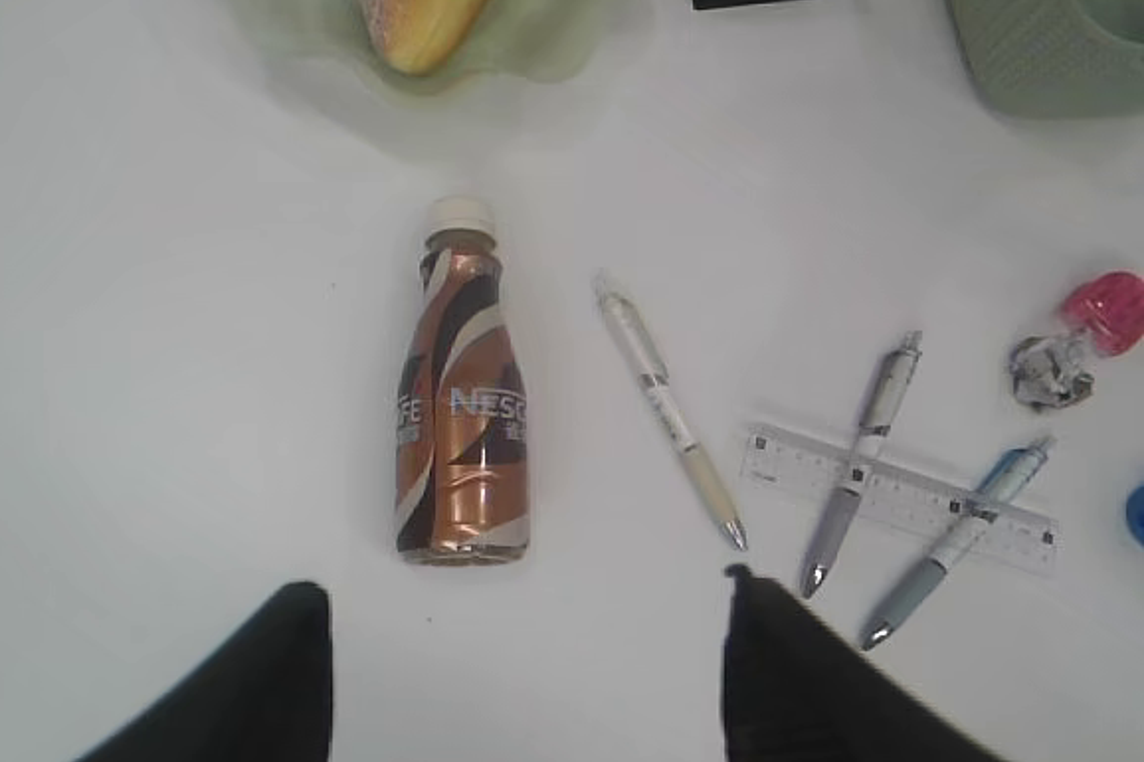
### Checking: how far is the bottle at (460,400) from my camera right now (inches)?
I'd estimate 15.9in.

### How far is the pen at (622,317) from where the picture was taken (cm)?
Estimated at 47.2cm.

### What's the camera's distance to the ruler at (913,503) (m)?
Somewhere near 0.479m.

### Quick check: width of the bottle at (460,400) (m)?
Looks like 0.052m.

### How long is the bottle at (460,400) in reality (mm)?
It's 164mm long.

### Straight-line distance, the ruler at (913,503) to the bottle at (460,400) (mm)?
Somewhere around 236mm.

